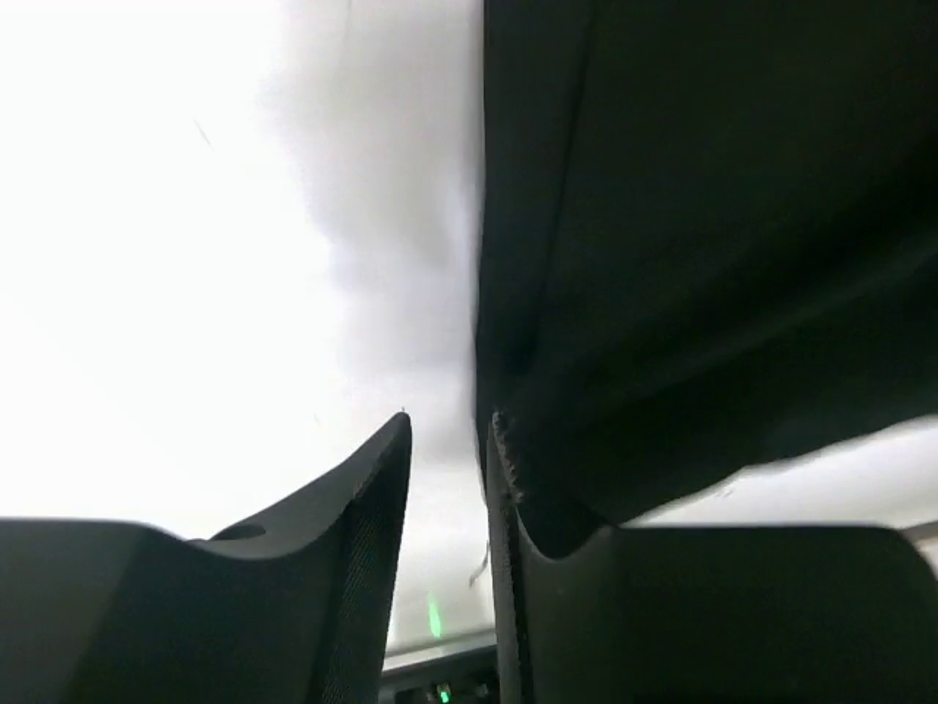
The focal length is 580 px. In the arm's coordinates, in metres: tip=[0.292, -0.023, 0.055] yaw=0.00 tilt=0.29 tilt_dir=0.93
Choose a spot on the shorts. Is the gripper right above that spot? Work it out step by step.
Shorts: pixel (704, 220)
Going straight down, the gripper lands at: (424, 315)
Gap right in the picture ~ 0.089 m
Gap up in the picture ~ 0.029 m
Picture right, in the arm's axes = (cos(yaw), sin(yaw)) = (cos(0.00), sin(0.00)) = (1.000, 0.000)
Picture up, in the arm's axes = (-sin(yaw), cos(yaw)) = (0.000, 1.000)
Move = gap right * picture right + gap up * picture up = 0.089 * (1.000, 0.000) + 0.029 * (0.000, 1.000) = (0.089, 0.029) m
Target = tip + move = (0.292, -0.023) + (0.089, 0.029) = (0.381, 0.006) m
Distance to move = sqrt(0.089**2 + 0.029**2) = 0.094 m
Lined up (within 0.02 m)? 0.094 >= 0.02, so no
